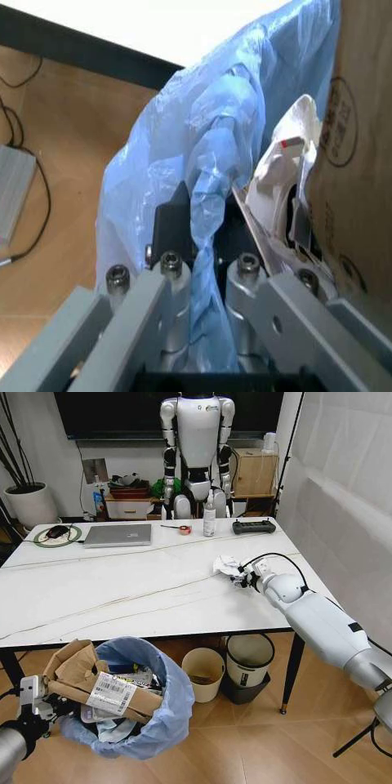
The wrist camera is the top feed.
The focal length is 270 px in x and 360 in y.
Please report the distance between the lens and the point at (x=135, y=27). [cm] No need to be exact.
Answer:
roughly 25 cm
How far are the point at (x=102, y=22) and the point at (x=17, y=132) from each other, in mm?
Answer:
roughly 893 mm
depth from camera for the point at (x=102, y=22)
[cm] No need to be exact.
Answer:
roughly 23 cm
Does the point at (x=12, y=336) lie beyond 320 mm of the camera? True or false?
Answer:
true
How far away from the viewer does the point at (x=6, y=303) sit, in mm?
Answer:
roughly 711 mm
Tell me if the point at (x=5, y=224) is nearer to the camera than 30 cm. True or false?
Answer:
false
